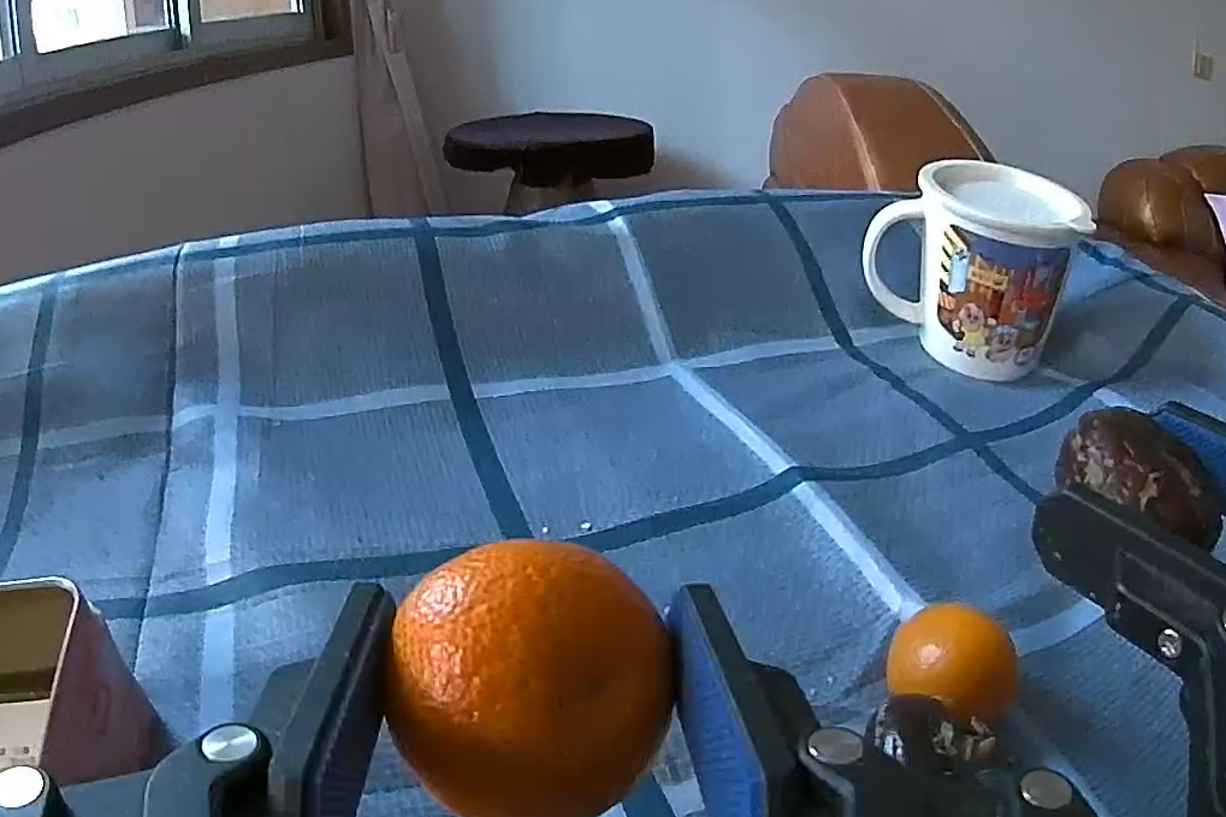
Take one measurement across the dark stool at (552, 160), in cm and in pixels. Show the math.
Physical size ≈ 54.8 cm
Edge pixels: (461, 169), (654, 150)
Apparent size = √((654 - 461)² + (169 - 150)²) = 194 px
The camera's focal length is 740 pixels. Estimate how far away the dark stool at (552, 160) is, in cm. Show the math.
Distance = focal length × physical size / apparent size = 740 × 54.8 / 194 = 209.0 cm
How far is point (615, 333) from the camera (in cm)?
36.0
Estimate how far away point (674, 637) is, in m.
0.111
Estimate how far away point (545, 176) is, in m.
2.011
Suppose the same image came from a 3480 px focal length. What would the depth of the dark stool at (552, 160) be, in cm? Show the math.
Distance = focal length × physical size / apparent size = 3480 × 54.8 / 194 = 983.0 cm
